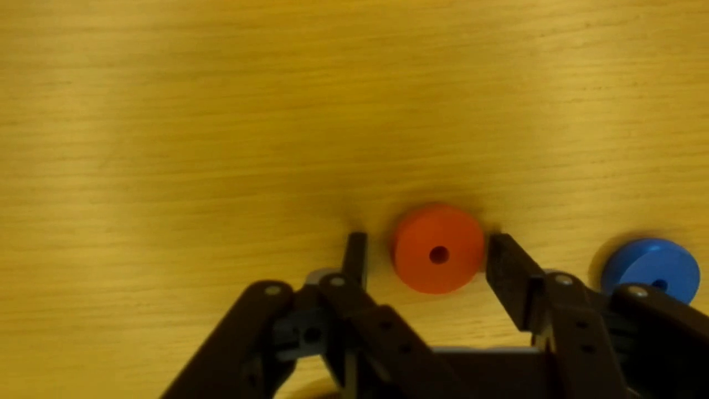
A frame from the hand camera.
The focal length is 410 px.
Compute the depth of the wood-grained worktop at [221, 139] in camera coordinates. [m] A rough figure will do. About 0.15 m
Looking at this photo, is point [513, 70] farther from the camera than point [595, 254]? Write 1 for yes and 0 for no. 0
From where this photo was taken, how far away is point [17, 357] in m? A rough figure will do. About 0.17 m
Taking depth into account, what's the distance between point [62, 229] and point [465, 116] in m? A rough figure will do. About 0.16 m
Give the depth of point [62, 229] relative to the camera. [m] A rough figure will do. About 0.16 m
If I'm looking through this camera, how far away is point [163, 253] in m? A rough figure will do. About 0.16 m
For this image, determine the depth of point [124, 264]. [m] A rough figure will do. About 0.16 m
